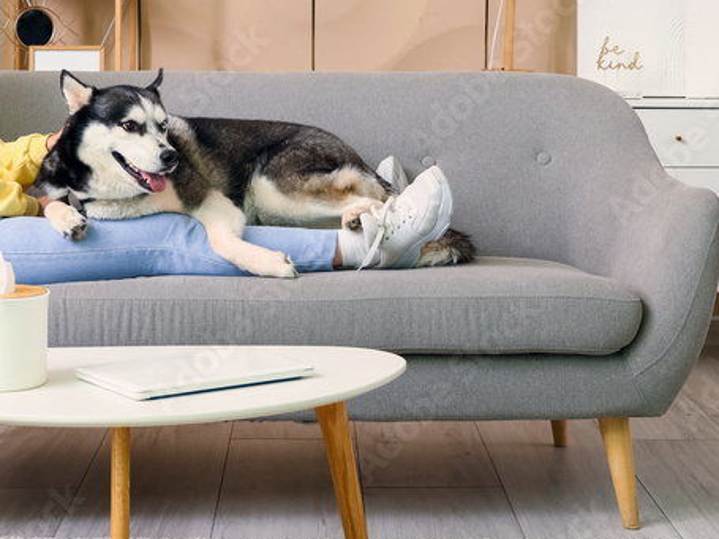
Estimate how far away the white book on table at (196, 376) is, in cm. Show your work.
Opposite edges: (92, 384), (293, 358)
Real span ≈ 27.6 cm
Span in pixels = √((293 − 92)² + (384 − 358)²) = 203 px
Focal length ≈ 1130 px
Depth = focal length × real span ÷ span in pixels = 1130 × 27.6 ÷ 203 = 153.6 cm
